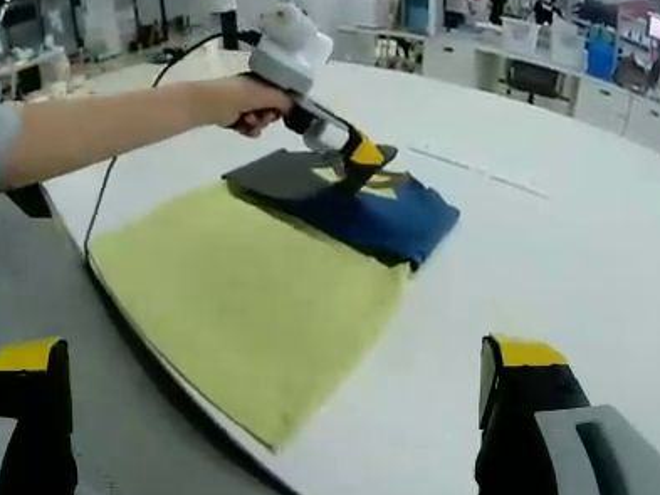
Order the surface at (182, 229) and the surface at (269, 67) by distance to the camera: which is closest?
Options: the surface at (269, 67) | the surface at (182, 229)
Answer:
the surface at (269, 67)
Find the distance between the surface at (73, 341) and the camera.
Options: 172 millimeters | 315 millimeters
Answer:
315 millimeters
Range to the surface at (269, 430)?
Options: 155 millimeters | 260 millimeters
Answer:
260 millimeters
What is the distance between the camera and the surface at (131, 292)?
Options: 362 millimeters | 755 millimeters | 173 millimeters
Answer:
362 millimeters
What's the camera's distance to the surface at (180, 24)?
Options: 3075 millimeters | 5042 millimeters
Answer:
5042 millimeters
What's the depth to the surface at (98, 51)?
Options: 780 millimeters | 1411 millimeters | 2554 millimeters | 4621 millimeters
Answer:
4621 millimeters
